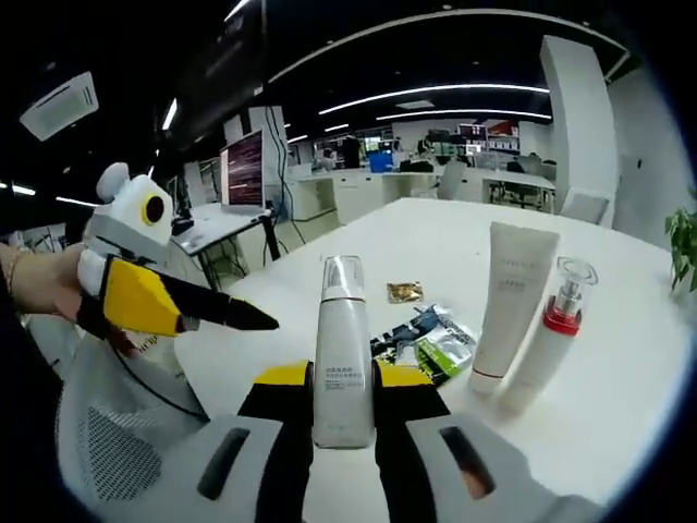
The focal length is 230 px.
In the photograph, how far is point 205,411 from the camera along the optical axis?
21.8 cm

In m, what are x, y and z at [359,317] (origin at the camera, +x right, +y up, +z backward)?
(0.008, -0.030, -0.121)

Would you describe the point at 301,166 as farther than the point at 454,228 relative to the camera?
Yes

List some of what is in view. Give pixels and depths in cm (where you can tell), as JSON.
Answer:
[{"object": "slim white pump bottle", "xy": [343, 365], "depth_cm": 10.1}, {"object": "red-collared pump bottle", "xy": [548, 335]}, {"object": "small gold packet", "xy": [405, 291], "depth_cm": 41.7}, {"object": "white tube", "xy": [508, 308], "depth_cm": 15.8}]

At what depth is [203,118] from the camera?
0.53 metres

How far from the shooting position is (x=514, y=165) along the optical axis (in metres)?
2.53

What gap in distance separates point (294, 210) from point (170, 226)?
3740 mm

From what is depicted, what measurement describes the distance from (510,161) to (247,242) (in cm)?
373.7

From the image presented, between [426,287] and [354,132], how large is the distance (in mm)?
6114

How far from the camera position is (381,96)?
4.24m

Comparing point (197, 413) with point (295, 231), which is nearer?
point (197, 413)

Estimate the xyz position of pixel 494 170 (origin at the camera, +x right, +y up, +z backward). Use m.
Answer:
(2.153, 1.330, -2.623)

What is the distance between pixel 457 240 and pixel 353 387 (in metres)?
0.60

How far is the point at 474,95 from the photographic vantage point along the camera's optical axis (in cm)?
397.2

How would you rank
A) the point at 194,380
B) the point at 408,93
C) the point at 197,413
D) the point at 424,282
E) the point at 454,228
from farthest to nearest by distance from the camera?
the point at 408,93, the point at 454,228, the point at 424,282, the point at 194,380, the point at 197,413

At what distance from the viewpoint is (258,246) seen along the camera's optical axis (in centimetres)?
226.3

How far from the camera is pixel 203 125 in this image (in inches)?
21.34

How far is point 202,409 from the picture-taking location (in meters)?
0.22
